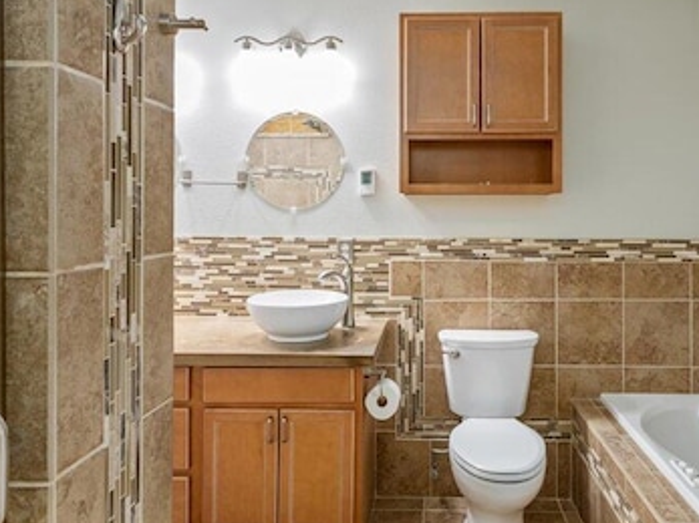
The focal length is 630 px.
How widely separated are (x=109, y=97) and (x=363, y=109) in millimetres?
2026

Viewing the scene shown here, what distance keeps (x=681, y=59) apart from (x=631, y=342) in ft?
4.41

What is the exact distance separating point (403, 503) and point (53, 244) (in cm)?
242

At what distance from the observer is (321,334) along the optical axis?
262cm

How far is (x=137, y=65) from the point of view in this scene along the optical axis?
3.74 feet

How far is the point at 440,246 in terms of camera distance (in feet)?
9.59

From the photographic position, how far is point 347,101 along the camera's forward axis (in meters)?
2.99

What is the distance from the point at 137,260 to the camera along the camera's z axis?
1152mm

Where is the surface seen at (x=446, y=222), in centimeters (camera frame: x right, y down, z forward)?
(46, -19, 292)

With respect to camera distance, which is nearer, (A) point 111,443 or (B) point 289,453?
(A) point 111,443

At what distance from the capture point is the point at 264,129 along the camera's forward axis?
10.0 feet

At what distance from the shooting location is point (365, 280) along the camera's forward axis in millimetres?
2993

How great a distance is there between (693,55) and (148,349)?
271 cm

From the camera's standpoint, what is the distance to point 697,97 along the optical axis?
8.94 feet

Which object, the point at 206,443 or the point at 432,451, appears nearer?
the point at 206,443

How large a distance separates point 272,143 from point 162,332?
193 cm

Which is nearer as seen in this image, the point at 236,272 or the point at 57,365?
the point at 57,365

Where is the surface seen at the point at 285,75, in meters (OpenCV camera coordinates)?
(-0.30, -0.89, 3.03)

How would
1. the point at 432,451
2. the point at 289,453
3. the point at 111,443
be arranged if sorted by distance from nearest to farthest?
the point at 111,443 → the point at 289,453 → the point at 432,451

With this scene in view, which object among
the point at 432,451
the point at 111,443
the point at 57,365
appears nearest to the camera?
the point at 57,365

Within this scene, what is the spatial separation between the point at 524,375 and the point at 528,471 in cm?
63

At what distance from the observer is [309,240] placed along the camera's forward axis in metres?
3.04

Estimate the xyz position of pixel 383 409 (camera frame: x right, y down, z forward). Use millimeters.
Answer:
(147, 590, 2558)
